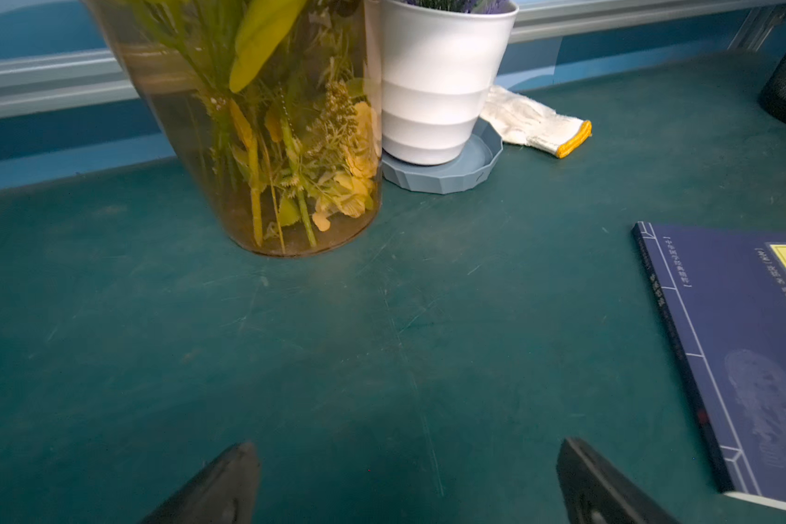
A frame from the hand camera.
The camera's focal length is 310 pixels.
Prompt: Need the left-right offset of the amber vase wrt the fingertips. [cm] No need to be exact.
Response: 7 left

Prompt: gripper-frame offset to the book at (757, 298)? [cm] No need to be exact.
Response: 23 right, then 3 down, then 11 forward

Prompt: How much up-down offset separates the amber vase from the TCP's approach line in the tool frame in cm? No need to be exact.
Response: 10 up

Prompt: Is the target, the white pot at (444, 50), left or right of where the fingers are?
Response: right

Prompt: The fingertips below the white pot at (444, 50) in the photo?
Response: yes

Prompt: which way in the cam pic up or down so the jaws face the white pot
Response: up

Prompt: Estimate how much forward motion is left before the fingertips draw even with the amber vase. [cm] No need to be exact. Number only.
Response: 10

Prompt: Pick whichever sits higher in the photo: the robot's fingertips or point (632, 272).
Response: point (632, 272)

